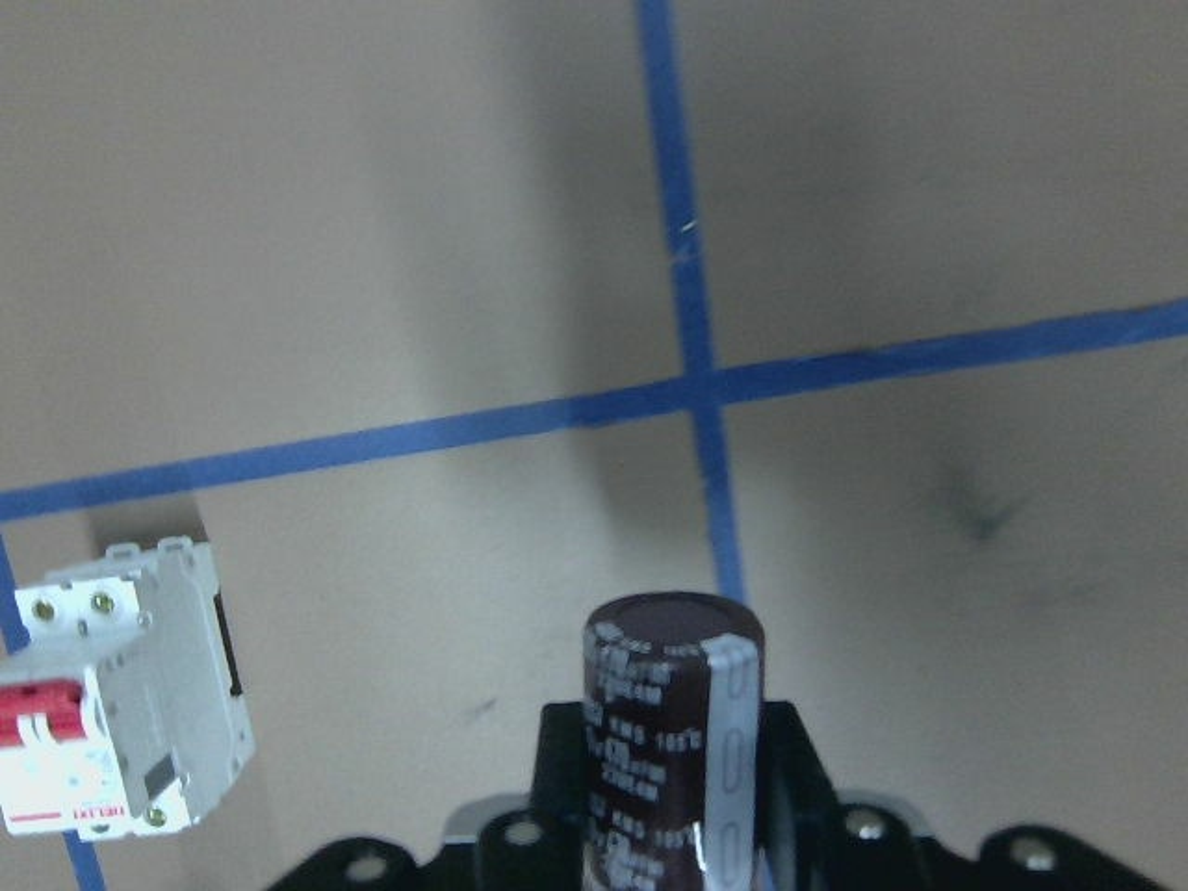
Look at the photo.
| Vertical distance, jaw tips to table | 10.3 cm |
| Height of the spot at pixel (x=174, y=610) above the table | 2.1 cm |
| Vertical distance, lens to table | 25.2 cm |
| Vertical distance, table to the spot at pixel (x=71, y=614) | 3.5 cm |
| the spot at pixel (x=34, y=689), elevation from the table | 5.7 cm |
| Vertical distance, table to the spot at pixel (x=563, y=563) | 0.0 cm |
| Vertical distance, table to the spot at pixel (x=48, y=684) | 5.7 cm |
